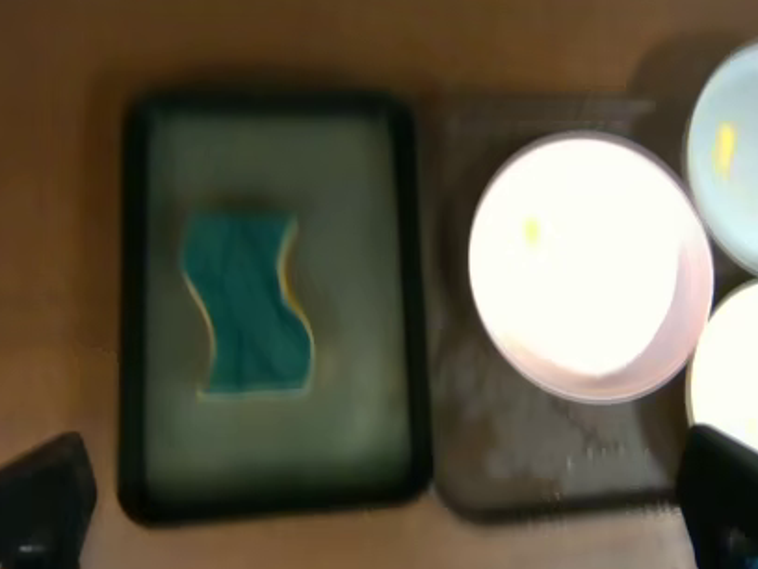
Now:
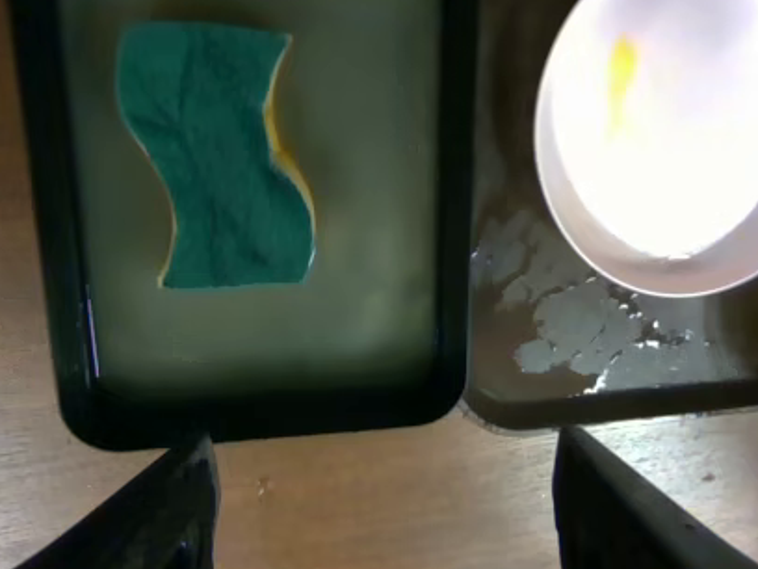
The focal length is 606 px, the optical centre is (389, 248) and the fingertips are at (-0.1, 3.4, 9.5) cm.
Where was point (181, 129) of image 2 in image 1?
[222, 284]
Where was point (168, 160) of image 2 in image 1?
[212, 304]
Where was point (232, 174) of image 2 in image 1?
[255, 312]
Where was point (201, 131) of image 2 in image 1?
[236, 285]
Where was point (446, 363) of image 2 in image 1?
[421, 460]
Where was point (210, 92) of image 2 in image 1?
[243, 259]
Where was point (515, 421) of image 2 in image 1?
[486, 517]
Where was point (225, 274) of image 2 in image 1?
[247, 381]
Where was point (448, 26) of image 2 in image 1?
[402, 213]
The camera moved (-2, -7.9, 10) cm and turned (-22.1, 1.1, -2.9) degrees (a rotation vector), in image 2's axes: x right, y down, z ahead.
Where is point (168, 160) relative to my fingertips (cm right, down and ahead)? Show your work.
In image 1: (212, 304)
Lens distortion: small
With the camera's turn undone = (212, 304) rotated by (22.1, -1.1, 2.9) degrees = (195, 54)
Shift in y = 54 - 160 = -106 px
Pixels from centre = 54 - 248 = -194 px
Depth = (focal length · move down - pixels from centre · move ahead) / shift = (606 · (-7.9) - (-194) · 10) / (-106) = (-4787.4 - (-1940)) / (-106) = -2847.4 / (-106) = 26.9 cm
Right of the camera = (x - centre x) · depth / focal length = (168 - 389) · 26.9 / 606 = -9.8 cm
Down from the camera = (y - centre y) · depth / focal length = (160 - 248) · 26.9 / 606 = -3.9 cm
Offset = (right, down, depth) - fingertips = (-9.8, -3.9, 26.9) - (-0.1, 3.4, 9.5) = (-9.7, -7.3, 17.4) cm
Would closing now pinch that exact spot? no
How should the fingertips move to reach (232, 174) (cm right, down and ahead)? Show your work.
In image 1: (255, 312)
Lens distortion: small
With the camera's turn undone = (255, 312) rotated by (22.1, -1.1, 2.9) degrees = (240, 66)
Shift in y = 66 - 174 = -108 px
Pixels from centre = 66 - 248 = -182 px
Depth = (focal length · move down - pixels from centre · move ahead) / shift = (606 · (-7.9) - (-182) · 10) / (-108) = (-4787.4 - (-1820)) / (-108) = -2967.4 / (-108) = 27.5 cm
Right of the camera = (x - centre x) · depth / focal length = (232 - 389) · 27.5 / 606 = -7.1 cm
Down from the camera = (y - centre y) · depth / focal length = (174 - 248) · 27.5 / 606 = -3.4 cm
Offset = (right, down, depth) - fingertips = (-7.1, -3.4, 27.5) - (-0.1, 3.4, 9.5) = (-7.0, -6.8, 18.0) cm
Would closing now pinch that exact spot? no
